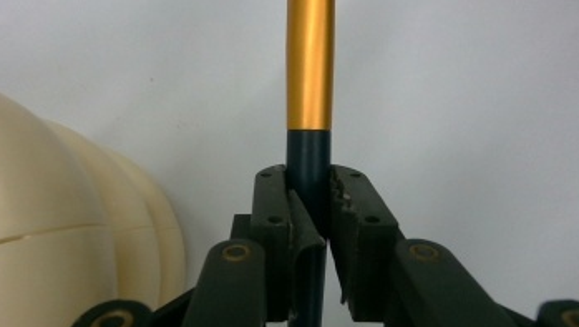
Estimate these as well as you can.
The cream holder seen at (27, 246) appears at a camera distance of 6.5 cm.
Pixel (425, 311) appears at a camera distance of 5.6 cm.
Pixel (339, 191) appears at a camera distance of 9.0 cm.
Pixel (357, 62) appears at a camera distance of 17.7 cm.
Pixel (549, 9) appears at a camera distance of 18.7 cm.
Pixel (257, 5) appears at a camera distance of 18.1 cm.
